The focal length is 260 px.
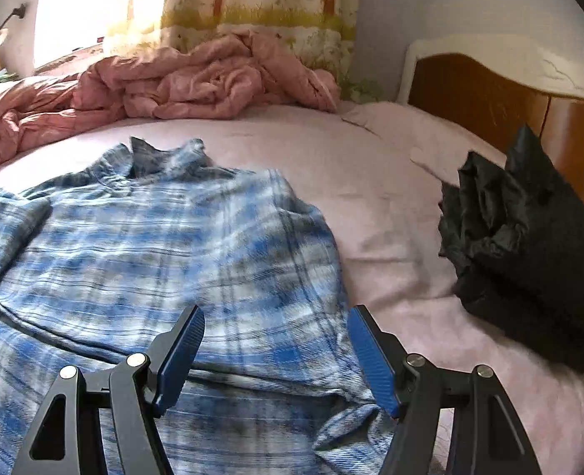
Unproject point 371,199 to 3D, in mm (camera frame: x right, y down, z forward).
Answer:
(111, -53, 341)

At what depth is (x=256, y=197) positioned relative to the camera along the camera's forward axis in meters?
0.234

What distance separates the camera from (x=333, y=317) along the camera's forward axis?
0.493 ft

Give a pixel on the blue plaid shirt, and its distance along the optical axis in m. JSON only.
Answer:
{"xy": [160, 236], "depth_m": 0.221}

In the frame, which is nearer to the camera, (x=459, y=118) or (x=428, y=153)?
(x=428, y=153)

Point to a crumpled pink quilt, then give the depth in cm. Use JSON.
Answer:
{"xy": [202, 81], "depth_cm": 58.2}

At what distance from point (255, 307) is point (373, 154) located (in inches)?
17.74

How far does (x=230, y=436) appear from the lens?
3.57 inches

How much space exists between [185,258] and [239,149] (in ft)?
0.956

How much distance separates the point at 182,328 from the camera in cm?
8.6

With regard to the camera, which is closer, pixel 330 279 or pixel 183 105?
pixel 330 279

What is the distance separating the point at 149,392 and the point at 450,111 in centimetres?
119.7

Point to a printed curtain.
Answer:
(260, 6)

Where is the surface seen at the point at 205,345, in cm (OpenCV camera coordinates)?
(-5.0, 6.3, 13.5)

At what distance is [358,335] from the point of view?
99mm

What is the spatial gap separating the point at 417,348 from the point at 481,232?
114 mm

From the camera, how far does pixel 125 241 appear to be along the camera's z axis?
208 millimetres

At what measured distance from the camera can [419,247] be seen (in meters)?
0.266

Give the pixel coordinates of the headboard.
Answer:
(497, 98)

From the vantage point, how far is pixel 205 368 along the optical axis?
114 millimetres

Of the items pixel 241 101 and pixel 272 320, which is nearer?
pixel 272 320

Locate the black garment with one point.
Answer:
(527,244)
